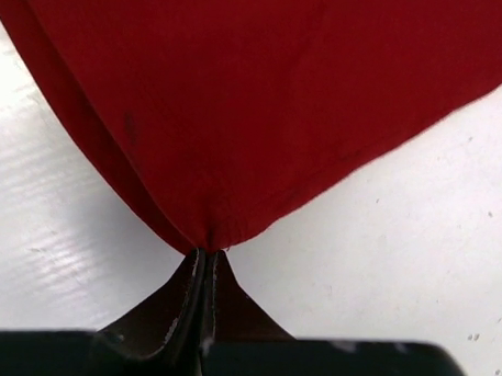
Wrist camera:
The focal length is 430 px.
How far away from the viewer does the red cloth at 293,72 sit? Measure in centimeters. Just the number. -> 19.9
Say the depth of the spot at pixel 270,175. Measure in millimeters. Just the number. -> 206
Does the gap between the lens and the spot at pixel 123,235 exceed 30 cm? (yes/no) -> no
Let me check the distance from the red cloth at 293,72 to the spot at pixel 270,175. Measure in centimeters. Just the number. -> 4.8
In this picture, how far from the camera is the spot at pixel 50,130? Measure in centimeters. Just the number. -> 17.8
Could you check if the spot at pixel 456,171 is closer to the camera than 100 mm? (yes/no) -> no
